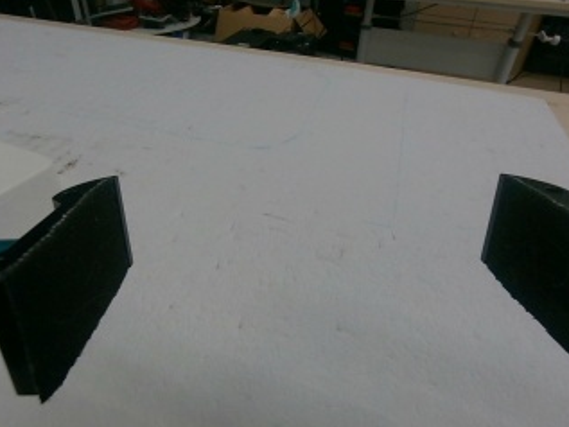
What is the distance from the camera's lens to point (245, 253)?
181 mm

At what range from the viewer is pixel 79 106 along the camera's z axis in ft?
0.97

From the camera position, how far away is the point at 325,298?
0.535 feet

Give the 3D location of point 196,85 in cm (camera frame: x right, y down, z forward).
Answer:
(-7.8, -11.4, 34.4)

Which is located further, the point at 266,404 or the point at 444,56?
the point at 444,56

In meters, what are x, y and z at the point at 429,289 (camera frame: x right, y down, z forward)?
(0.063, 0.033, 0.170)

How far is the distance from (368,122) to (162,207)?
0.17m

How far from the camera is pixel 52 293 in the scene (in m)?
0.07

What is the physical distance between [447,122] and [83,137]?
0.27m

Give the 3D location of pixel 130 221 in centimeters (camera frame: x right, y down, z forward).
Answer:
(-7.7, 0.4, 19.3)

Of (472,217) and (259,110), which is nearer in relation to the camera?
(472,217)

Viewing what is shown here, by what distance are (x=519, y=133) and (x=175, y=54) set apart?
0.34 metres

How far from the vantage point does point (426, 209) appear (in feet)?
0.71

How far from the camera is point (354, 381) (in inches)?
5.32

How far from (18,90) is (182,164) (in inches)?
7.47

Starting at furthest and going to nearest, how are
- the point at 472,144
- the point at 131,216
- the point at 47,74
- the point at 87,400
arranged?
the point at 47,74 → the point at 472,144 → the point at 131,216 → the point at 87,400

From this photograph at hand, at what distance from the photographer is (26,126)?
0.873 ft

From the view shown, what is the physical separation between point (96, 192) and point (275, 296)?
0.10m

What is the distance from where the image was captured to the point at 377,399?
130 millimetres

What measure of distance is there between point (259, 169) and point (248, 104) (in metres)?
0.10

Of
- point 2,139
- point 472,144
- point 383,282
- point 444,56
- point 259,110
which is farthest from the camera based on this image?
point 444,56

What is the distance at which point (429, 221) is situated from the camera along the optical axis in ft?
0.68
